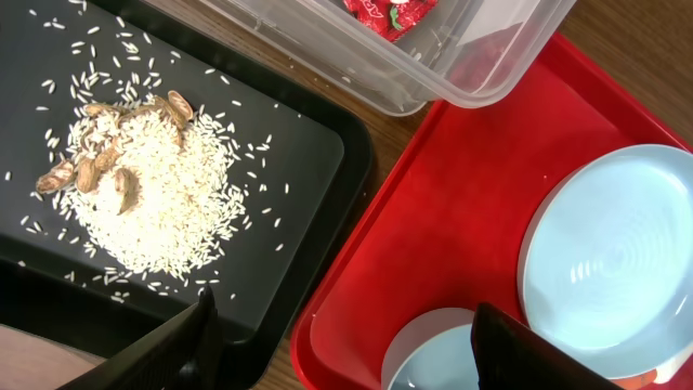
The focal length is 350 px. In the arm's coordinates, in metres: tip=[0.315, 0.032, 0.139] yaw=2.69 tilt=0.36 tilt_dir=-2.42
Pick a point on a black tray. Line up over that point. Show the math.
Black tray: at (68, 313)
Spot straight below the gripper: (314, 219)
Offset right in the image ≈ -0.149 m
Offset up in the image ≈ -0.053 m
Image right, in the arm's axes = (cos(yaw), sin(yaw)) = (cos(2.69), sin(2.69)) = (-0.900, 0.436)
Image up, in the arm's axes = (-sin(yaw), cos(yaw)) = (-0.436, -0.900)
Move = offset right × image right + offset up × image up = -0.149 × (-0.900, 0.436) + (-0.053) × (-0.436, -0.900) = (0.157, -0.017) m
Target = tip + move = (0.315, 0.032) + (0.157, -0.017) = (0.472, 0.015) m
Length of the move = √(0.157² + (-0.017)²) = 0.158 m
Lined up before moving (within 0.02 m)? 0.158 ≥ 0.02, so no
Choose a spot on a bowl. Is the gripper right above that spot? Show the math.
Bowl: at (429, 363)
Spot straight below the gripper: (314, 219)
Offset right in the image ≈ 0.088 m
Offset up in the image ≈ -0.116 m
Image right, in the arm's axes = (cos(yaw), sin(yaw)) = (cos(2.69), sin(2.69)) = (-0.900, 0.436)
Image up, in the arm's axes = (-sin(yaw), cos(yaw)) = (-0.436, -0.900)
Move = offset right × image right + offset up × image up = 0.088 × (-0.900, 0.436) + (-0.116) × (-0.436, -0.900) = (-0.029, 0.143) m
Target = tip + move = (0.315, 0.032) + (-0.029, 0.143) = (0.286, 0.175) m
Length of the move = √((-0.029)² + 0.143²) = 0.146 m
Lined up (within 0.02 m)? 0.146 ≥ 0.02, so no
